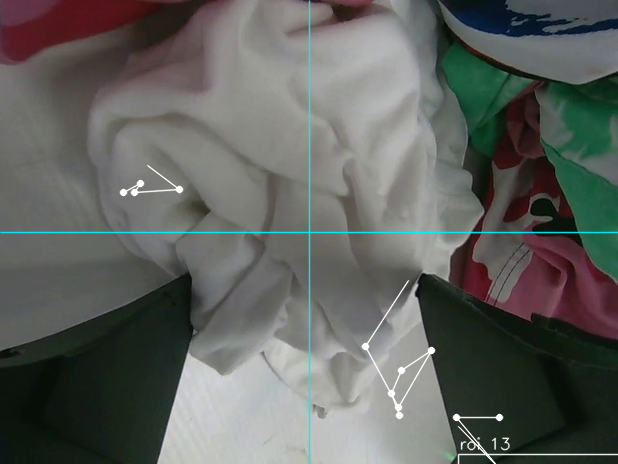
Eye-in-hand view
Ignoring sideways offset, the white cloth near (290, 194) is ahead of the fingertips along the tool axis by 0.6 centimeters.
